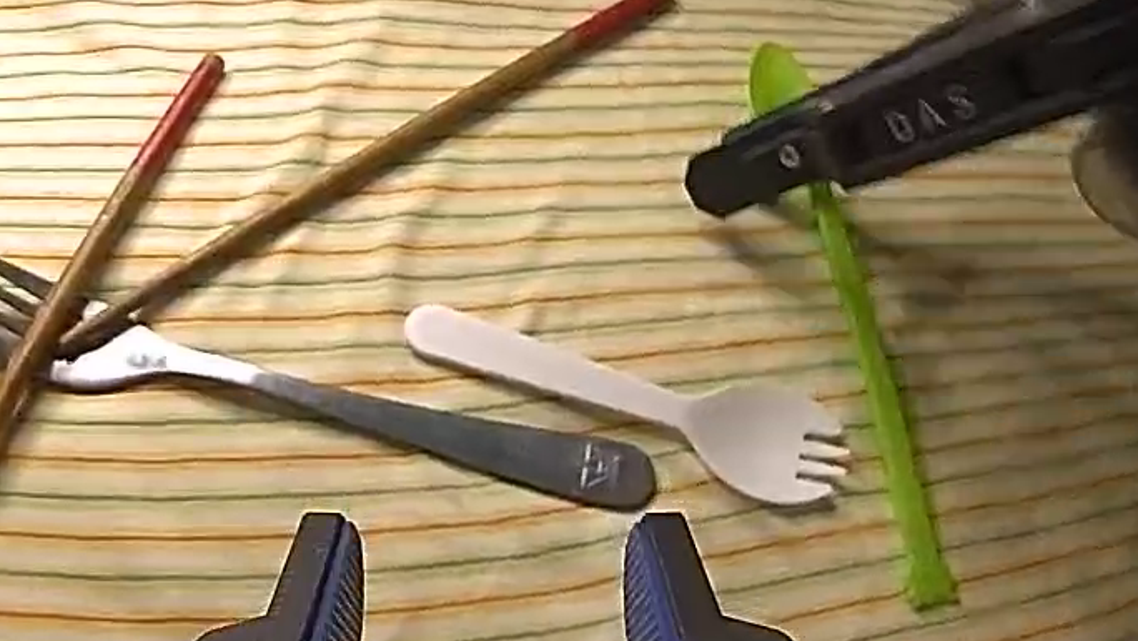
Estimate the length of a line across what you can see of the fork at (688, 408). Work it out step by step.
Actual size ≈ 9.7 cm
Edge pixels: (486, 321), (840, 474)
Apparent size = √((840 − 486)² + (474 − 321)²) = 386 px
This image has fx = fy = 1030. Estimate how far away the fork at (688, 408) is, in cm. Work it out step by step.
Depth = focal length × actual size / apparent size = 1030 × 9.7 / 386 = 25.9 cm
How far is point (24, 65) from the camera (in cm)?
28.4
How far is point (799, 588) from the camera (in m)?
0.226
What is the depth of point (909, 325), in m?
0.271
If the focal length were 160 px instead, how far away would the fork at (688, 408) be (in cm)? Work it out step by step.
Depth = focal length × actual size / apparent size = 160 × 9.7 / 386 = 4.0 cm
